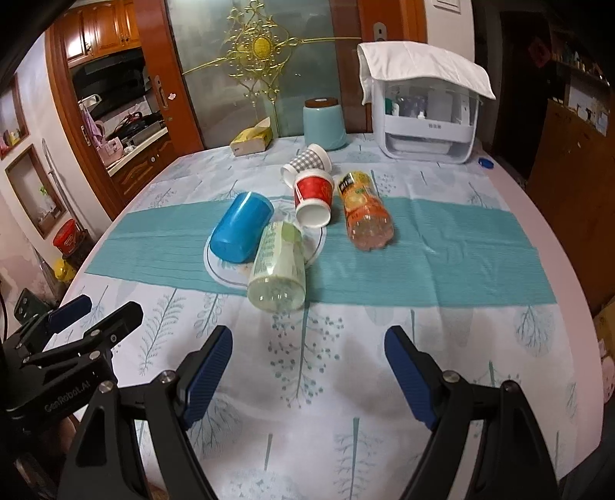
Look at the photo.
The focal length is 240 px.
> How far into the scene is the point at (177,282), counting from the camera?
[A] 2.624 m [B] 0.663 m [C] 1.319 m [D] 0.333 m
D
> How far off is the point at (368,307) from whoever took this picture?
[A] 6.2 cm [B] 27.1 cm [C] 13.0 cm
B
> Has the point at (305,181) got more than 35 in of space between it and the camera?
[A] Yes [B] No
B
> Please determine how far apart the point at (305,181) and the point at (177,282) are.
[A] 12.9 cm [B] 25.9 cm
B
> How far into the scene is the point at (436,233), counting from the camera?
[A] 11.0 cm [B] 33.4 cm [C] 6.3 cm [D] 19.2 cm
B
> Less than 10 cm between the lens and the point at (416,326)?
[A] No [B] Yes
A
